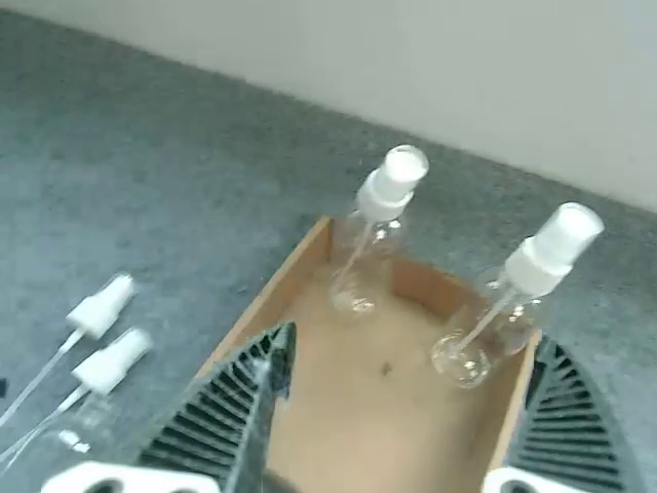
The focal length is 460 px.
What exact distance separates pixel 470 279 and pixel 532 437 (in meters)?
0.262

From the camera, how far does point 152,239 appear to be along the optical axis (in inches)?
13.04

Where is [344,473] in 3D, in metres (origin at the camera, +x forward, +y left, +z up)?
(0.257, -0.002, -0.125)

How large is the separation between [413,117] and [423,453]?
0.279 metres

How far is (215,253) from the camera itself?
0.331 meters

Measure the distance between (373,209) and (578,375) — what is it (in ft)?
0.450

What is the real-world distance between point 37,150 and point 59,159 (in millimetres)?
21

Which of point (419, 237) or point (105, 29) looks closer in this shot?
point (419, 237)

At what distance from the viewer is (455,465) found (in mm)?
265

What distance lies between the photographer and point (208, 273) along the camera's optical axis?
1.052ft

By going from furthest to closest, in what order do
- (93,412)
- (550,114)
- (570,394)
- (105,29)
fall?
1. (105,29)
2. (550,114)
3. (93,412)
4. (570,394)

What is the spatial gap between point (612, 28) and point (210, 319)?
0.331 metres

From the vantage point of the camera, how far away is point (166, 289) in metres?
0.310

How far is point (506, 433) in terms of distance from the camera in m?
0.239

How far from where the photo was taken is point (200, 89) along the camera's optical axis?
42.9 centimetres

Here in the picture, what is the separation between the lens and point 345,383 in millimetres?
286

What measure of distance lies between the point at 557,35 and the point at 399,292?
0.696ft

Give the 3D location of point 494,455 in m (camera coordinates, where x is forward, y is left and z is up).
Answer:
(0.232, -0.077, -0.104)

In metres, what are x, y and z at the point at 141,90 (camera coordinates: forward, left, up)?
(0.419, 0.179, 0.141)

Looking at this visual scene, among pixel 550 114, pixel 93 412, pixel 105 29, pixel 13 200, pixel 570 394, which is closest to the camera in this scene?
pixel 570 394

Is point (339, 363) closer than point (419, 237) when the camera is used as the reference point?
Yes

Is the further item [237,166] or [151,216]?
[237,166]

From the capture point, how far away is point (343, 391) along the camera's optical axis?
0.928 feet
